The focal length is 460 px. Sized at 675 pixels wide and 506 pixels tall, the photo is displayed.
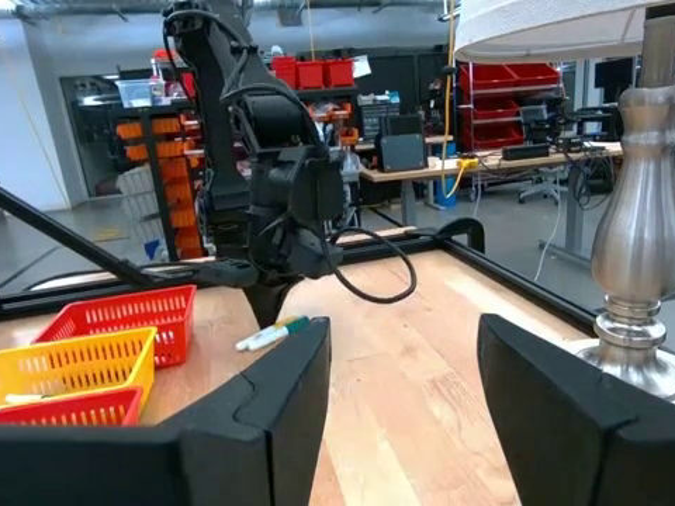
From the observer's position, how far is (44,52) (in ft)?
15.957

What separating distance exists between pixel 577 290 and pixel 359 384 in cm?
240.8

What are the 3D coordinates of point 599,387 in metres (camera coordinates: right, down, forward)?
(0.040, 0.021, 0.067)

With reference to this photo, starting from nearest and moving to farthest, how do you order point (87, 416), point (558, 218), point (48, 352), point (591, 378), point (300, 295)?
point (591, 378) < point (87, 416) < point (48, 352) < point (300, 295) < point (558, 218)

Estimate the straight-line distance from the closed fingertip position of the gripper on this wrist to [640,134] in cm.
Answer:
25.8

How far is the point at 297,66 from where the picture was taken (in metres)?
2.207

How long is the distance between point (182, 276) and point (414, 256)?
0.374 metres

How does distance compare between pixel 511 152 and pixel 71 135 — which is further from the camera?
pixel 71 135

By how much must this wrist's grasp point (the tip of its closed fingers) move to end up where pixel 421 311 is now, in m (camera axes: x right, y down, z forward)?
(0.087, 0.052, 0.445)

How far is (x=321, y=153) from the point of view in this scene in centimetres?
45.1

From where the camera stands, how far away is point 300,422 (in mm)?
74

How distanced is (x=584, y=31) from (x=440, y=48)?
5067 millimetres

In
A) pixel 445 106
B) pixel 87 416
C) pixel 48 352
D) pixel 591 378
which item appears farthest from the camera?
pixel 445 106

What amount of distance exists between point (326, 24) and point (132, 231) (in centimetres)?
324.4

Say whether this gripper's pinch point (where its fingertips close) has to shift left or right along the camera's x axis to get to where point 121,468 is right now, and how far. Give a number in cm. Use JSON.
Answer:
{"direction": "left", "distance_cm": 3.3}

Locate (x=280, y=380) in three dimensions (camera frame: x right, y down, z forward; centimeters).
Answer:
(-0.9, 2.0, 7.2)

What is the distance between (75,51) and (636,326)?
5.923 m

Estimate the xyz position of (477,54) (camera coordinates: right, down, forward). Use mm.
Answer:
(93, -132, 297)

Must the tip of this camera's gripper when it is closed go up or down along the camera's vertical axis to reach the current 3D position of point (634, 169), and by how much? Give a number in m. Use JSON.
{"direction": "up", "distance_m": 0.073}

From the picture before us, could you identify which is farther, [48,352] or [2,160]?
[2,160]

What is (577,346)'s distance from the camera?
372 mm

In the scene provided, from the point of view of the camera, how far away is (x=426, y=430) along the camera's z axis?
13.75 inches

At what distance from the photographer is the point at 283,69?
2198 millimetres

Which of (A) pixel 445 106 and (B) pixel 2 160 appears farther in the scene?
(B) pixel 2 160

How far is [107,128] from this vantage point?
5.147 m

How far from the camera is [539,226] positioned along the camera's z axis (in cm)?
366.2

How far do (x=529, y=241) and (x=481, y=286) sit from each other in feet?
9.974
